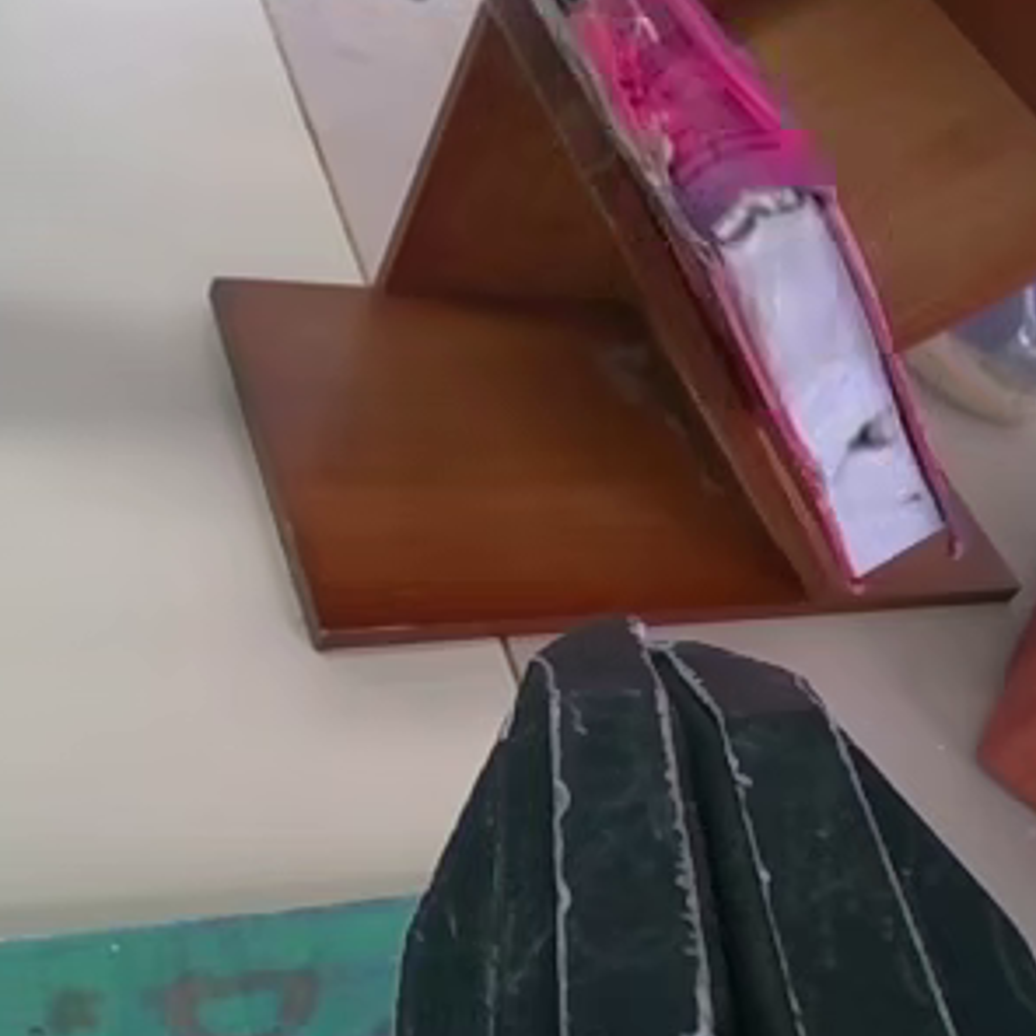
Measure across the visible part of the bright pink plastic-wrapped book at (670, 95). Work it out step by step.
Real size ≈ 2.7 cm
Endpoints: (611, 129), (743, 56)
Size in the image = √((743 − 611)² + (129 − 56)²) = 151 px
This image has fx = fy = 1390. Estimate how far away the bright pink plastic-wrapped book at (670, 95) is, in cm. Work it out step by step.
Depth = focal length × real size ÷ size in the image = 1390 × 2.7 ÷ 151 = 24.9 cm
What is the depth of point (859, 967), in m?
0.063
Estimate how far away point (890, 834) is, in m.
0.071
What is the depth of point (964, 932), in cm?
6.6
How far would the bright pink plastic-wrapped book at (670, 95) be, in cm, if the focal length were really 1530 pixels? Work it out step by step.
Depth = focal length × real size ÷ size in the image = 1530 × 2.7 ÷ 151 = 27.4 cm
